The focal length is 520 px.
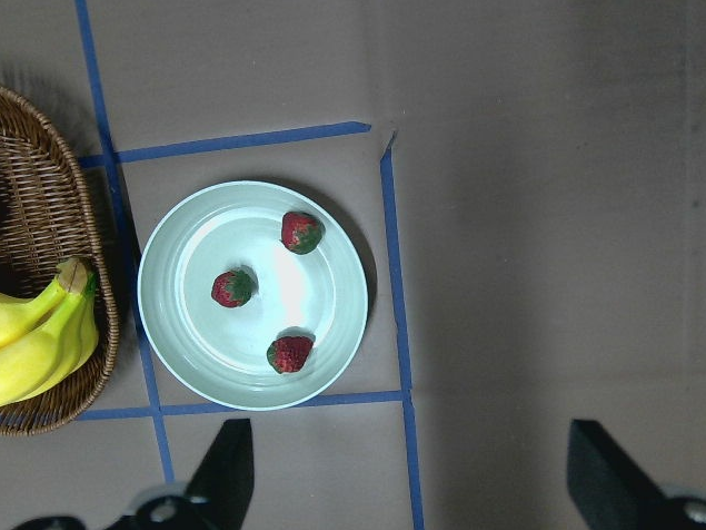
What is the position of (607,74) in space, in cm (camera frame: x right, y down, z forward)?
(19.8, -14.9, 40.0)

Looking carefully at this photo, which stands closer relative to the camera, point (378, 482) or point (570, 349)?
point (570, 349)

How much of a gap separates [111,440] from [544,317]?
1.403 feet

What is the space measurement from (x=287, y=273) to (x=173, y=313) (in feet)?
0.357

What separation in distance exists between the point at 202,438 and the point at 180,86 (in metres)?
0.323

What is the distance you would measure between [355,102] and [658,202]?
25.9 cm

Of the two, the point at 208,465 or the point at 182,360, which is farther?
the point at 182,360

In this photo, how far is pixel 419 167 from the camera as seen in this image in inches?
16.96

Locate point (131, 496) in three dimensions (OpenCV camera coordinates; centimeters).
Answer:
(-22.3, 23.3, 52.6)

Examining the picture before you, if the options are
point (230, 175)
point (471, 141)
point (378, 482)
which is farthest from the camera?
point (378, 482)

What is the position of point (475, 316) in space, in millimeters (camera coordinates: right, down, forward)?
(107, 45, 451)

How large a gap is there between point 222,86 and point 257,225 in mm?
118

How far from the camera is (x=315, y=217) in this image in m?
0.436

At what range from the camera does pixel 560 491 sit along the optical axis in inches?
18.78

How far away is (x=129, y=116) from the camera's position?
0.447 metres

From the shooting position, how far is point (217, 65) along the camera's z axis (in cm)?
43.0

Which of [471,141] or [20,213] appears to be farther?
[20,213]

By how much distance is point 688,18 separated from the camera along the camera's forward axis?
1.267 feet

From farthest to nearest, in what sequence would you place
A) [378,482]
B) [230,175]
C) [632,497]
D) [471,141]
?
[378,482] > [230,175] > [471,141] > [632,497]

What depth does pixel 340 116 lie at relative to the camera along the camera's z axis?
42.9 centimetres

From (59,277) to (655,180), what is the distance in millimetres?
478

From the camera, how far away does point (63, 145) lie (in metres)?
0.412

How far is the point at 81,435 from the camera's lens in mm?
518
